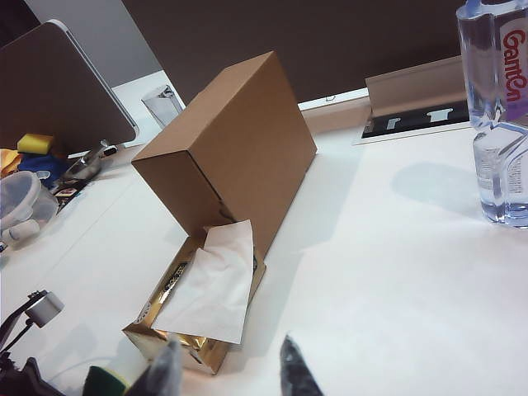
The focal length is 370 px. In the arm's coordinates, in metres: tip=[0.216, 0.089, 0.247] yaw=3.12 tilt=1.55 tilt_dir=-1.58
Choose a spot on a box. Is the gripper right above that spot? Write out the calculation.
Box: at (232, 157)
Spot straight below the gripper: below the picture
Gap right in the picture ≈ -0.078 m
Gap up in the picture ≈ 0.315 m
Picture right, in the arm's axes = (cos(yaw), sin(yaw)) = (cos(3.12), sin(3.12)) = (-1.000, 0.022)
Picture up, in the arm's axes = (-sin(yaw), cos(yaw)) = (-0.022, -1.000)
Move = gap right × picture right + gap up × picture up = -0.078 × (-1.000, 0.022) + 0.315 × (-0.022, -1.000) = (0.071, -0.317) m
New position = tip + move = (0.216, 0.089) + (0.071, -0.317) = (0.287, -0.228) m
Length of the move = √(0.071² + (-0.317)²) = 0.325 m
Lined up (within 0.02 m)? 0.325 ≥ 0.02, so no
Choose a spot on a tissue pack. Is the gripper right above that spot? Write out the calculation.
Tissue pack: at (199, 306)
Spot straight below the gripper: below the picture
Gap right in the picture ≈ -0.137 m
Gap up in the picture ≈ 0.188 m
Picture right, in the arm's axes = (cos(yaw), sin(yaw)) = (cos(3.12), sin(3.12)) = (-1.000, 0.022)
Picture up, in the arm's axes = (-sin(yaw), cos(yaw)) = (-0.022, -1.000)
Move = gap right × picture right + gap up × picture up = -0.137 × (-1.000, 0.022) + 0.188 × (-0.022, -1.000) = (0.133, -0.191) m
New position = tip + move = (0.216, 0.089) + (0.133, -0.191) = (0.349, -0.102) m
Length of the move = √(0.133² + (-0.191)²) = 0.233 m
Lined up (within 0.02 m)? 0.233 ≥ 0.02, so no
